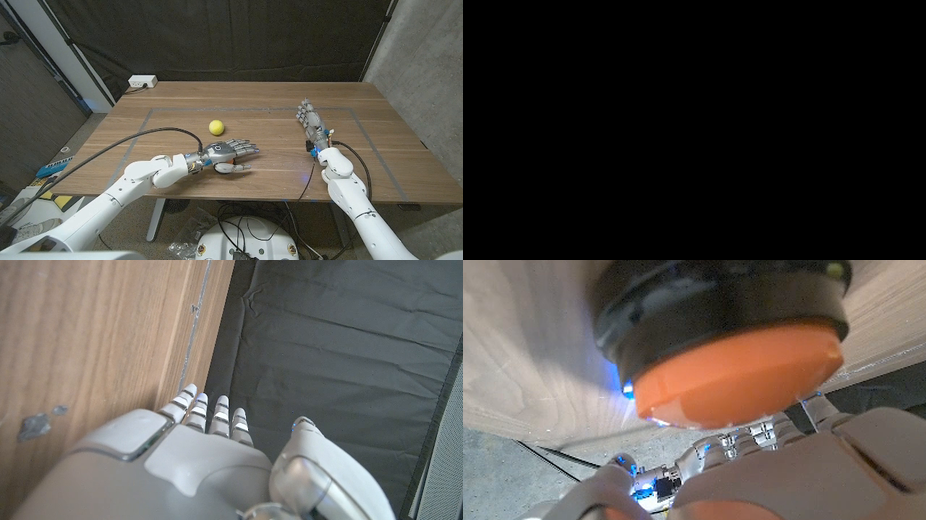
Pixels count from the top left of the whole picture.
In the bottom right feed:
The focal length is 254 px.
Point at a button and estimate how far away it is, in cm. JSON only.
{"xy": [728, 368], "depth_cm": 6.1}
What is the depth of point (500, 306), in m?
0.07
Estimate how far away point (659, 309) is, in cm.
6.2
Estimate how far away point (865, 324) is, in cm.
17.8
